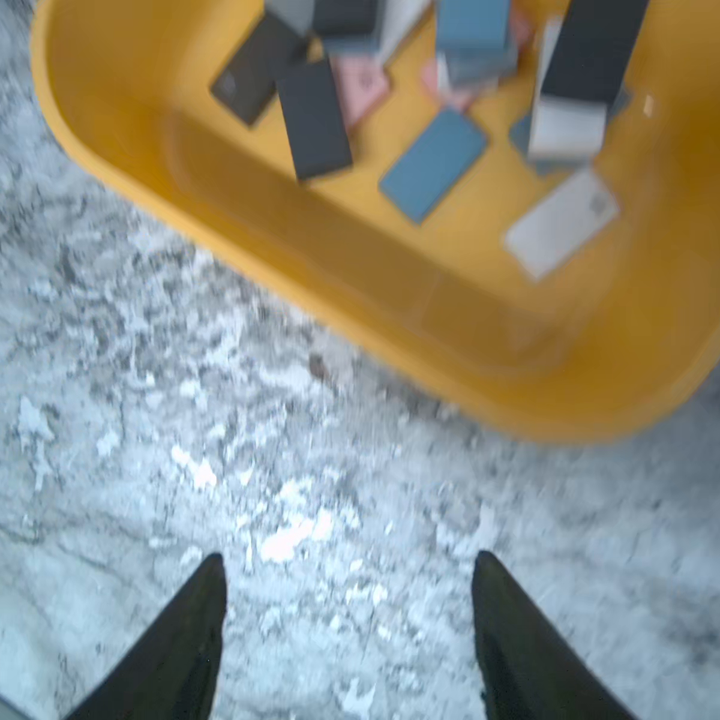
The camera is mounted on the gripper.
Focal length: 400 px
If this photo were cropped to just its right half, would most of the white eraser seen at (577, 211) survive the crop?
Options: yes | no
=> yes
With pixel x growing to the right, is the gripper's x-coordinate smaller or larger than the white eraser's in the camera image?
Options: larger | smaller
=> smaller
